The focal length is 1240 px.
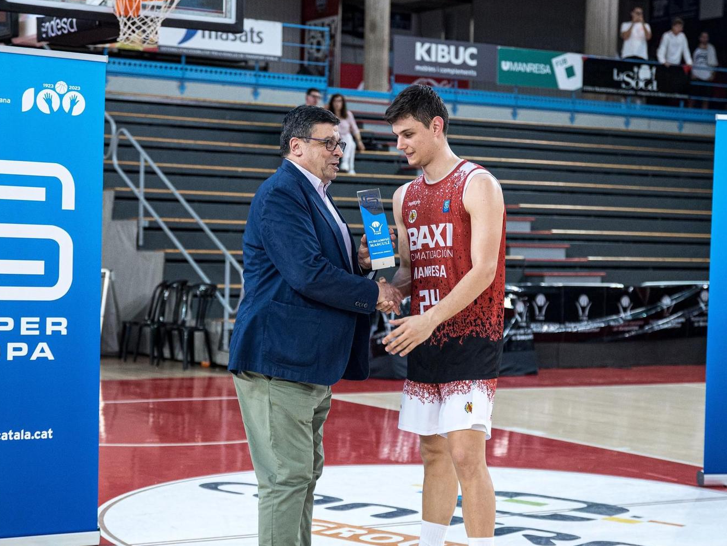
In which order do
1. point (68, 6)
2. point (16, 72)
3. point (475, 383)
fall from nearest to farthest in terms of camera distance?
point (475, 383)
point (16, 72)
point (68, 6)

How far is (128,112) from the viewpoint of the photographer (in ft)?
57.2

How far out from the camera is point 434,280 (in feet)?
14.2

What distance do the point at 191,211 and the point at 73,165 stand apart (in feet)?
28.4

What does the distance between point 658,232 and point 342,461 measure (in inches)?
493

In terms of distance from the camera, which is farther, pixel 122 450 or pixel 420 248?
pixel 122 450

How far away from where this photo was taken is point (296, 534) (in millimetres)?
4125

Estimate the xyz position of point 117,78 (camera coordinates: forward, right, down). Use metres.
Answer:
(17.84, -3.51, -2.78)

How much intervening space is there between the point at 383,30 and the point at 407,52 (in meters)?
1.97

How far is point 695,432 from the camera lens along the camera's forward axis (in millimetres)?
9149

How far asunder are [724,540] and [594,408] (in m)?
4.94

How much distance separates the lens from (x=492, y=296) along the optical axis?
429cm

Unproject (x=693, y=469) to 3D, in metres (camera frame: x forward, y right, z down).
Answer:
(7.55, 2.03, 1.20)

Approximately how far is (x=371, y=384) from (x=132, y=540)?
22.4 feet

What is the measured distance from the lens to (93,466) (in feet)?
17.1

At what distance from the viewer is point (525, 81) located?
2002 cm

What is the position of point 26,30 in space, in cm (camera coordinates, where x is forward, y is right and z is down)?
(1217, -328, -236)

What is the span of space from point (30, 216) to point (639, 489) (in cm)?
365

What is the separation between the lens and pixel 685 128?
2206 cm

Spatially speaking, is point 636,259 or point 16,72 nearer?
point 16,72

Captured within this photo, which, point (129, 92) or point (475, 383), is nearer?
point (475, 383)

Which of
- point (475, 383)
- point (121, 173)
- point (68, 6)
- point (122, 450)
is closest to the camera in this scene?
point (475, 383)

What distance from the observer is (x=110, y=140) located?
15.7m
